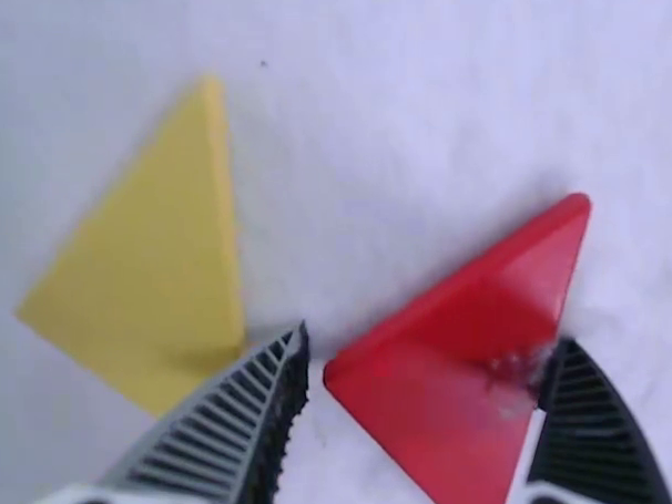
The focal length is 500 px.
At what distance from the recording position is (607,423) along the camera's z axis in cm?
9.0

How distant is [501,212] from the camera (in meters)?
0.104

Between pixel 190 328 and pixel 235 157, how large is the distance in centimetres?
4.2

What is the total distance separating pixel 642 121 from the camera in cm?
9.7

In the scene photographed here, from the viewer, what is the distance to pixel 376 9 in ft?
0.300

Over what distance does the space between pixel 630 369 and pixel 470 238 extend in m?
0.051

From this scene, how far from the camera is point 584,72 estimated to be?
0.094 meters

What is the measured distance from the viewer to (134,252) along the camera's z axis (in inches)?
4.33

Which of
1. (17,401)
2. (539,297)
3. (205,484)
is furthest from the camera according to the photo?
(17,401)

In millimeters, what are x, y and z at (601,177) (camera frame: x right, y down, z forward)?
(53, -15, 101)

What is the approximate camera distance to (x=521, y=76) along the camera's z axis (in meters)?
0.095

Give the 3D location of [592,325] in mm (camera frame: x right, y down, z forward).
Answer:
(58, 16, 113)

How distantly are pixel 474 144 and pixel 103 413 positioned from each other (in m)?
0.110

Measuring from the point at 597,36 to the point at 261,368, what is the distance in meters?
0.090

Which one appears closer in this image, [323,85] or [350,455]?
[323,85]

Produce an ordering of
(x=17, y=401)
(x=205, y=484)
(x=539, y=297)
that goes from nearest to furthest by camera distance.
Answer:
(x=205, y=484)
(x=539, y=297)
(x=17, y=401)

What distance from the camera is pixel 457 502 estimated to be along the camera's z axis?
12.8 cm

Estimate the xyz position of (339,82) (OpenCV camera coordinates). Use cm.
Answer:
(0.1, -3.3, 9.6)

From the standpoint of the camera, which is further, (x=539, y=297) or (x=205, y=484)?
(x=539, y=297)

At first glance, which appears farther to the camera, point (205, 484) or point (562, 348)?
point (562, 348)

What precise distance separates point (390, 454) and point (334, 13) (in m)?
0.098

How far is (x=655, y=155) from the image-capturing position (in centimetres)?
9.9

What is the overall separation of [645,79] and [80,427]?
0.494 feet
